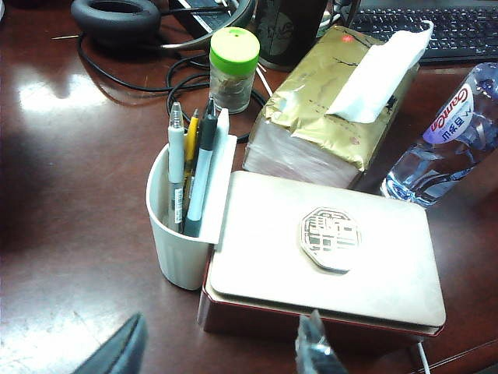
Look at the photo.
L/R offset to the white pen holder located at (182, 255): left 4.1 centimetres
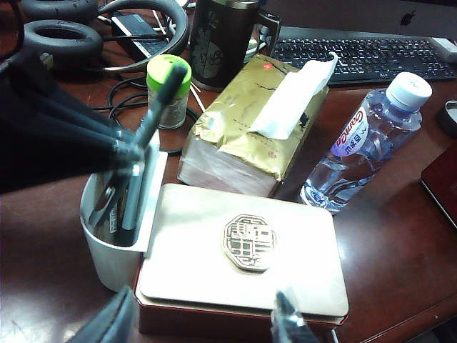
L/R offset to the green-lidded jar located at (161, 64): left 8.0 centimetres
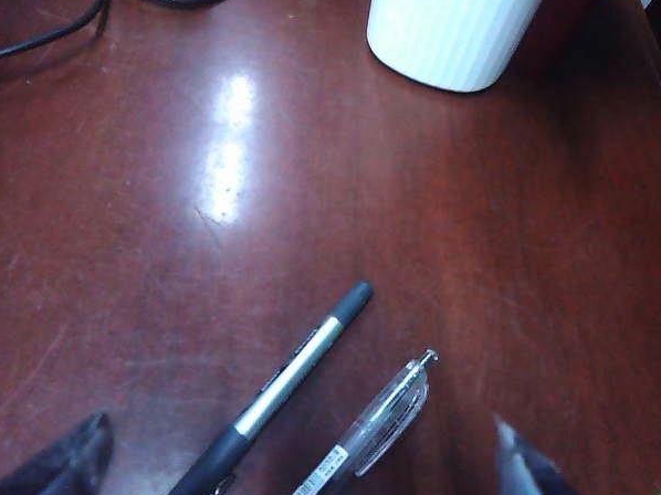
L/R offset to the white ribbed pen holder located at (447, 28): right 5.6 centimetres
